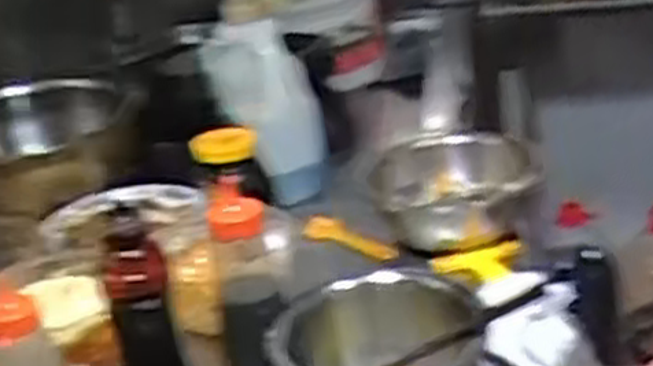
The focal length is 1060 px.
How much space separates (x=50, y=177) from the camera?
1.198 metres

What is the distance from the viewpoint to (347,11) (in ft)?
5.851

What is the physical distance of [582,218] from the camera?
2008 mm

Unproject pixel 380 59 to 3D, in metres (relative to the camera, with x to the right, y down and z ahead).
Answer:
(0.092, -0.209, 1.801)

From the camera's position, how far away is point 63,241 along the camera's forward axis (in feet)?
3.960

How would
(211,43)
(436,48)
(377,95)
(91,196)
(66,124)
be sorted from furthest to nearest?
(436,48) → (377,95) → (211,43) → (66,124) → (91,196)

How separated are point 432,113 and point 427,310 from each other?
2.932 ft

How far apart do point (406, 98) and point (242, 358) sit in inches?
37.05

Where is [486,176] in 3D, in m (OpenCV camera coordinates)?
(0.186, -0.008, 1.230)

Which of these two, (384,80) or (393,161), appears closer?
(393,161)

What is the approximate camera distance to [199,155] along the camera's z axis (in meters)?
1.196

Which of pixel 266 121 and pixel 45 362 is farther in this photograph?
pixel 266 121

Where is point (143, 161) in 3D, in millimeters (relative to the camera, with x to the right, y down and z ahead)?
(-226, -27, 1328)

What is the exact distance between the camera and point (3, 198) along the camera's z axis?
117.8 cm

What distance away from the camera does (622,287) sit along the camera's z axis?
2.091 m

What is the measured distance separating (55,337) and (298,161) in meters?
0.412

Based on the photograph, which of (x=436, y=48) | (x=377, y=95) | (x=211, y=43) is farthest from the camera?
(x=436, y=48)

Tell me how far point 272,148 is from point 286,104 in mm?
64

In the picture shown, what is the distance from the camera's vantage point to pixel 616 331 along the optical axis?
2.110m

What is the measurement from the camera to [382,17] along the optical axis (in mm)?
1865

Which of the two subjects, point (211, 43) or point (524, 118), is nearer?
point (211, 43)

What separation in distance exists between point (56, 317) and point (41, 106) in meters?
0.338

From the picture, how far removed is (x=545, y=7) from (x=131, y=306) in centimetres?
102.8
